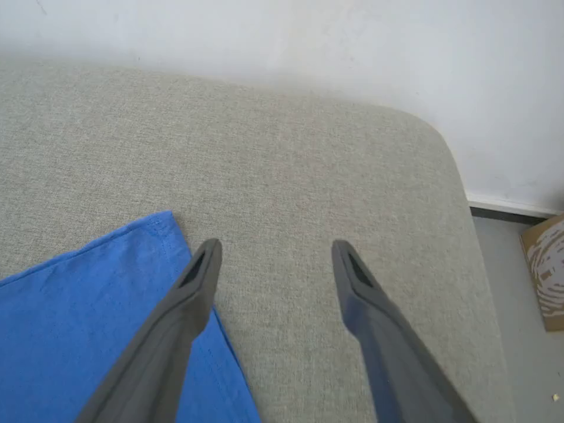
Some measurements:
(1) What's the z-distance of point (543, 168) from the camera?
Solution: 565 millimeters.
(2) Quick one: point (108, 285) or point (558, 17), which is farther out from the camera?
Solution: Point (558, 17).
(3) what is distance between point (558, 17) and point (161, 378)
Solution: 521 millimeters.
(4) Could you work out the distance between point (543, 168) and point (108, 285)?
Solution: 751 millimeters.
(5) Calculate the distance from point (264, 304) to point (385, 306).
Solution: 162 millimeters.
(6) How far into the scene is point (161, 378), counting from the camera?
Solution: 60 millimeters.
(7) how far away is point (385, 306) from the camera in this shot
Solution: 75 millimeters.
